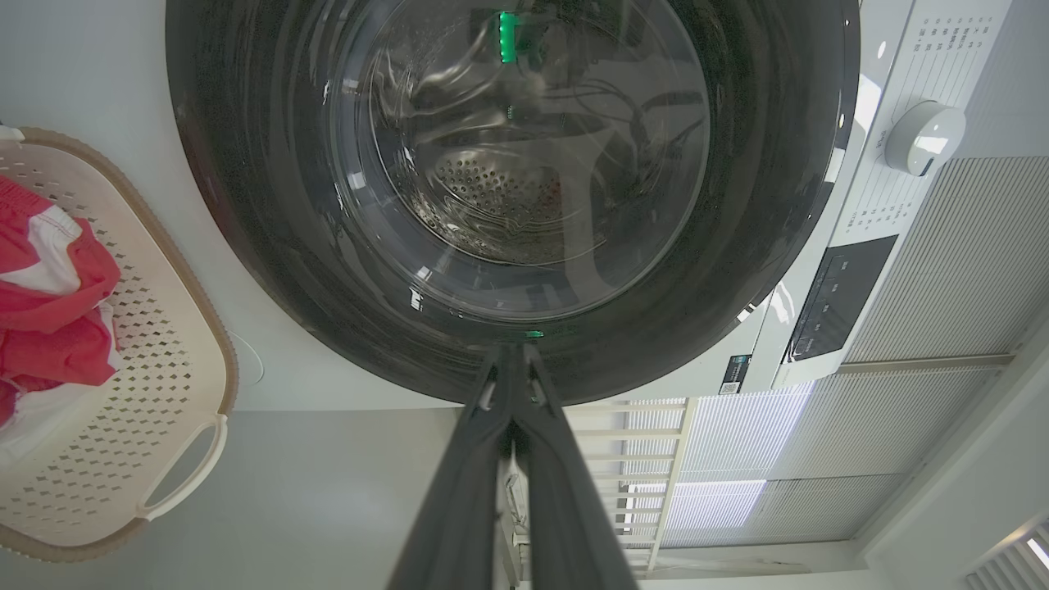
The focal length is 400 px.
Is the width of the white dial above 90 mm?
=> Nope.
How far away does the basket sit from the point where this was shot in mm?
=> 322 mm.
